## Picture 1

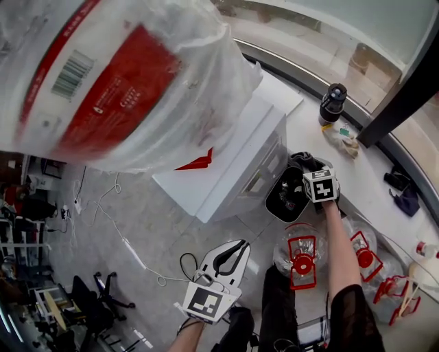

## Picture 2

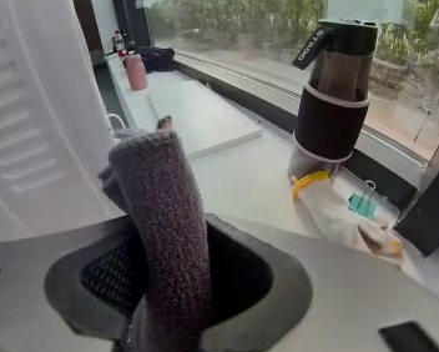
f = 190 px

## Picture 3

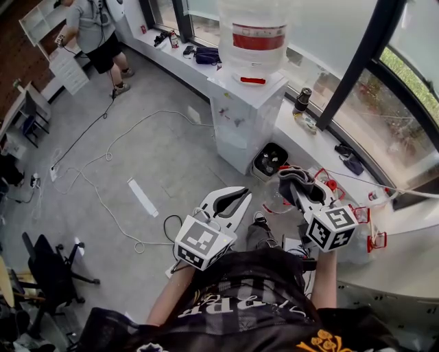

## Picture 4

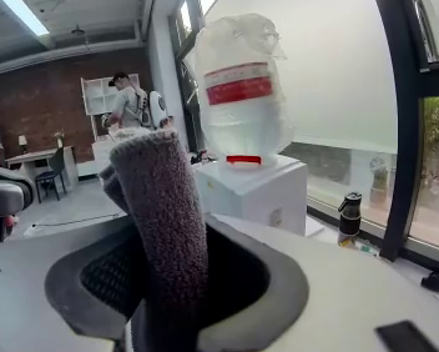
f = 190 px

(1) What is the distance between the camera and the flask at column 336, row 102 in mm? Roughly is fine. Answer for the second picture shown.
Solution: 209
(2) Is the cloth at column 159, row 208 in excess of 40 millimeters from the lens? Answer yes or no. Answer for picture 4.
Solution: yes
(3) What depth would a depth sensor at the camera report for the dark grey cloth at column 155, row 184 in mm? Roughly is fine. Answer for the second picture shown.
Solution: 72
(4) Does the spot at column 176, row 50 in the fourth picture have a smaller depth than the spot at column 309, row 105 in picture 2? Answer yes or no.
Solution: no
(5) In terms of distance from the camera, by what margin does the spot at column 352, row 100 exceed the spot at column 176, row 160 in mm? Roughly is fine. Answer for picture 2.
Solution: 132
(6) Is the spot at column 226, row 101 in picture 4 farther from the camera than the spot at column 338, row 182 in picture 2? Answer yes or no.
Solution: yes
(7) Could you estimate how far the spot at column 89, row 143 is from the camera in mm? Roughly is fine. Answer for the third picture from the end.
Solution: 122
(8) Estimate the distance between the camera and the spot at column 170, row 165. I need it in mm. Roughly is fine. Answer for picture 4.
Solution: 72
